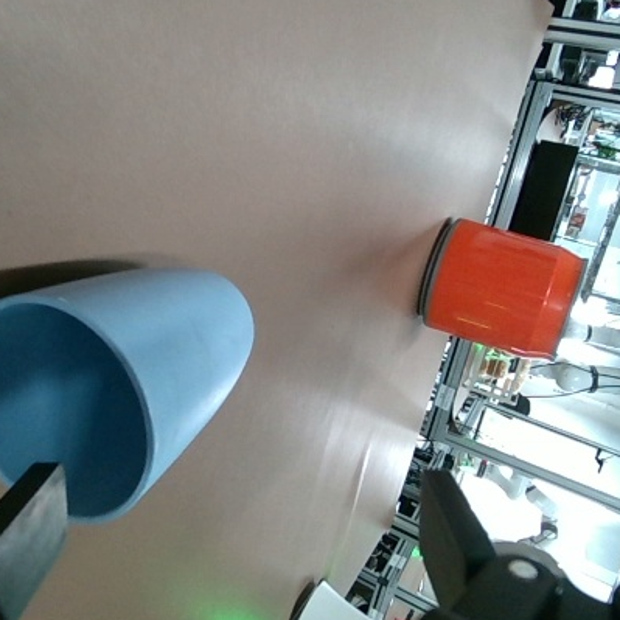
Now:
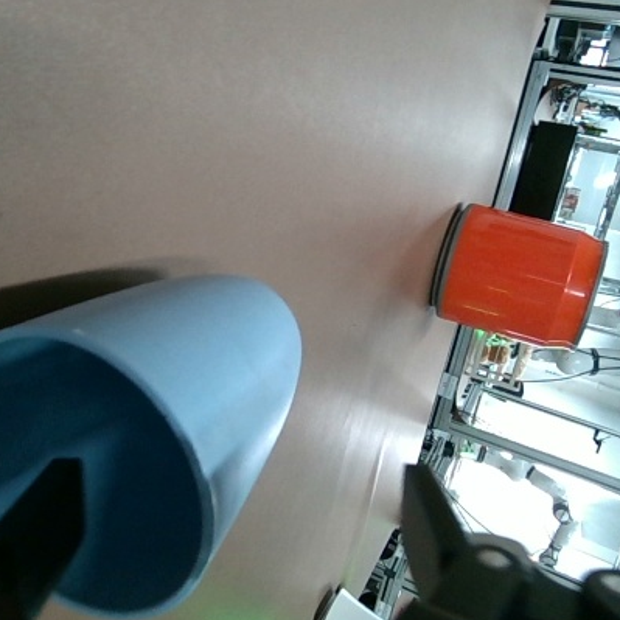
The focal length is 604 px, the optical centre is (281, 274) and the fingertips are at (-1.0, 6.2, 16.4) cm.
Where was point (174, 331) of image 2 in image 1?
[139, 307]
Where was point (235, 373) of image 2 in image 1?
[185, 344]
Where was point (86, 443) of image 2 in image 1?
[71, 391]
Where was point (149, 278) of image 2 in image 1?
[128, 268]
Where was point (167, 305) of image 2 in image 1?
[136, 287]
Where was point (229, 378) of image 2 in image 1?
[180, 347]
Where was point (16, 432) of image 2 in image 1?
[16, 383]
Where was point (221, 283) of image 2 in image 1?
[184, 273]
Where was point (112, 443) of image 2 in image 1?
[90, 391]
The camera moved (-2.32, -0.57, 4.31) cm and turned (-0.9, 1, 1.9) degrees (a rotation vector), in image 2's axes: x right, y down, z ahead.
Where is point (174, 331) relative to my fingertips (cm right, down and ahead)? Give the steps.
Match in image 1: (139, 307)
Lens distortion: small
Corrected for the turn = (139, 307) rotated by (0.9, -1, -1.9) degrees = (129, 302)
Parallax in x = 129 − 174 = -45 px
Pixels from centre = 129 − 281 = -152 px
Depth = (focal length × move right − pixels from centre × move ahead) ÷ parallax = (604 × (-2.32) − (-152) × 4.31) ÷ (-45) = (-1401.28 − (-655.12)) ÷ (-45) = -746.16 ÷ (-45) = 16.6 cm
Right of the camera = (x − centre x) × depth ÷ focal length = (174 − 281) × 16.6 ÷ 604 = -2.9 cm
Down from the camera = (y − centre y) × depth ÷ focal length = (331 − 274) × 16.6 ÷ 604 = 1.6 cm
Offset = (right, down, depth) − fingertips = (-2.9, 1.6, 16.6) − (-1.0, 6.2, 16.4) = (-1.9, -4.6, 0.2) cm
If I closed now, would that point be between the fingertips? no
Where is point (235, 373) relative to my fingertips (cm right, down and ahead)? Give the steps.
Match in image 1: (185, 344)
Lens distortion: small
Corrected for the turn = (185, 344) rotated by (0.9, -1, -1.9) degrees = (177, 338)
Parallax in x = 177 − 235 = -58 px
Pixels from centre = 177 − 281 = -104 px
Depth = (focal length × move right − pixels from centre × move ahead) ÷ parallax = (604 × (-2.32) − (-104) × 4.31) ÷ (-58) = (-1401.28 − (-448.24)) ÷ (-58) = -953.04 ÷ (-58) = 16.4 cm
Right of the camera = (x − centre x) × depth ÷ focal length = (235 − 281) × 16.4 ÷ 604 = -1.2 cm
Down from the camera = (y − centre y) × depth ÷ focal length = (373 − 274) × 16.4 ÷ 604 = 2.7 cm
Offset = (right, down, depth) − fingertips = (-1.2, 2.7, 16.4) − (-1.0, 6.2, 16.4) = (-0.2, -3.5, 0.0) cm
If I closed now, would that point be between the fingertips? no
